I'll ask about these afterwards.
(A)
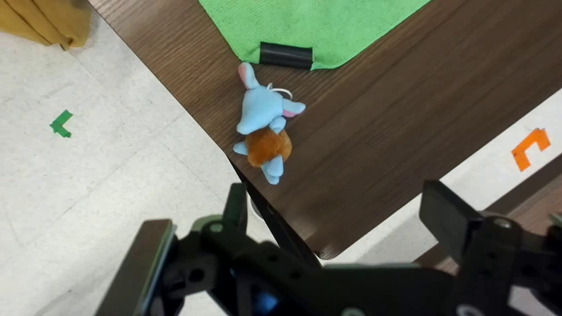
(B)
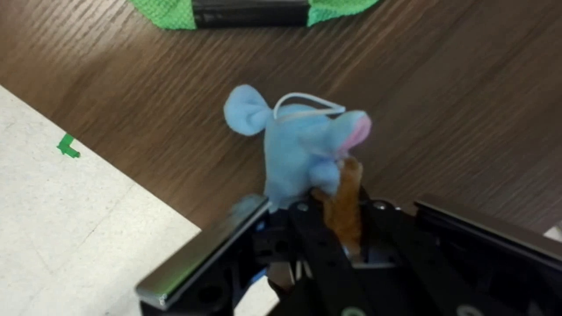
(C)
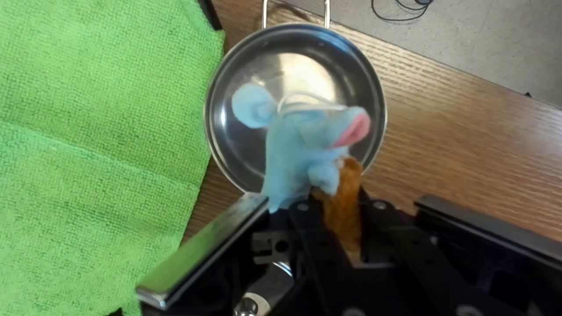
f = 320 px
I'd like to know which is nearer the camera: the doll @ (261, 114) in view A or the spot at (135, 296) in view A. the spot at (135, 296) in view A
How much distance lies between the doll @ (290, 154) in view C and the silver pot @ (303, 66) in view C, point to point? 8.8 cm
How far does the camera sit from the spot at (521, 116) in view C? 23.6 cm
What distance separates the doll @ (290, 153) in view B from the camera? 14.8 cm
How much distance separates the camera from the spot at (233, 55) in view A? 30.6 cm
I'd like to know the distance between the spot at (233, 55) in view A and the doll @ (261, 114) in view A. 6.5 cm
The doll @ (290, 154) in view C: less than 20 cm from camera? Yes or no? yes
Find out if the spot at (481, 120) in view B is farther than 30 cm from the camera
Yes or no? no
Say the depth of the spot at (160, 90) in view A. 97.2 cm
